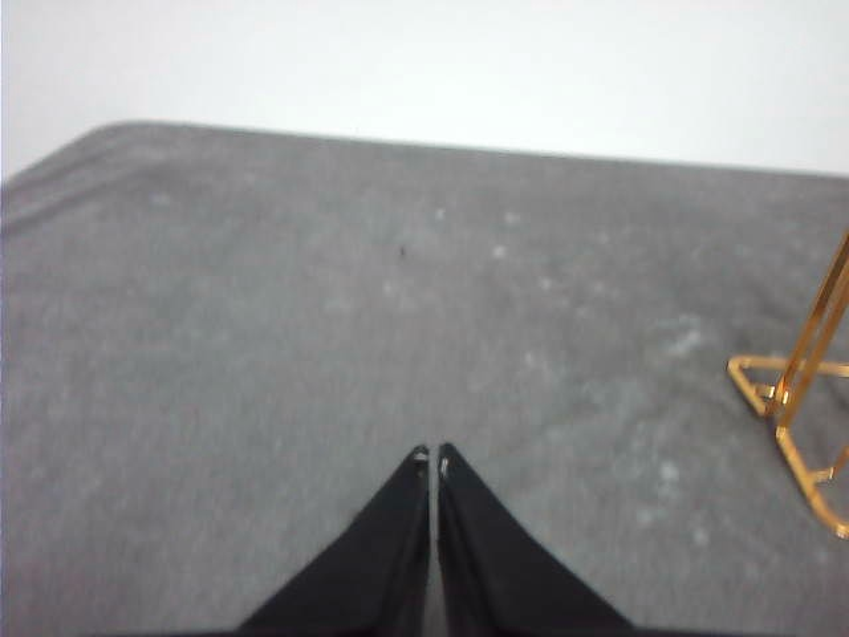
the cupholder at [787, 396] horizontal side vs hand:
Right.
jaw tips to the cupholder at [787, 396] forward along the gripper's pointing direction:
18.1 cm.
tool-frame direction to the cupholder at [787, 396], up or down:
Down.
